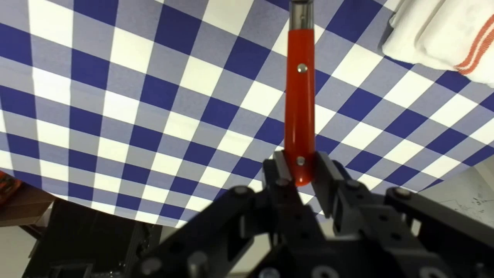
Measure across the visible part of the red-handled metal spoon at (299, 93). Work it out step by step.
Real size ≈ 1.6 cm
Endpoints: (285, 93), (314, 93)
Apparent size = 314 − 285 = 29 px
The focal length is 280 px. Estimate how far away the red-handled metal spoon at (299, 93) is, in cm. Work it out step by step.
Distance from the camera = focal length × real size ÷ apparent size = 280 × 1.6 ÷ 29 = 15.4 cm
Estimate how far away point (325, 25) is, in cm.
29.5
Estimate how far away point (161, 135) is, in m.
0.406
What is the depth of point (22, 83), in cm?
34.5
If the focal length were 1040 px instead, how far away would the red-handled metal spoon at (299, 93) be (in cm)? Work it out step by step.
Distance from the camera = focal length × real size ÷ apparent size = 1040 × 1.6 ÷ 29 = 57.4 cm
